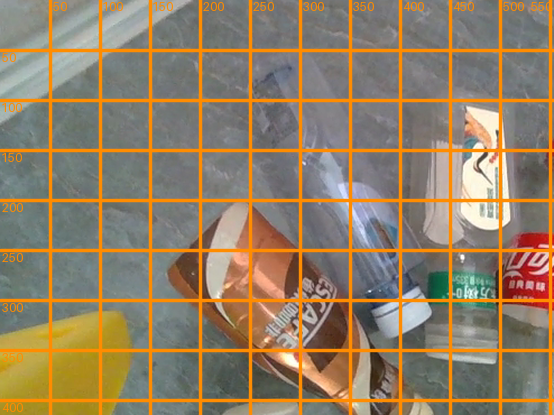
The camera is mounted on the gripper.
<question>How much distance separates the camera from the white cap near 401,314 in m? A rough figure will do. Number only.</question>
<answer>0.24</answer>
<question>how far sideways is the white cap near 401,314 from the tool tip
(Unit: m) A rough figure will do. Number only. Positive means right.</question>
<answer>0.03</answer>
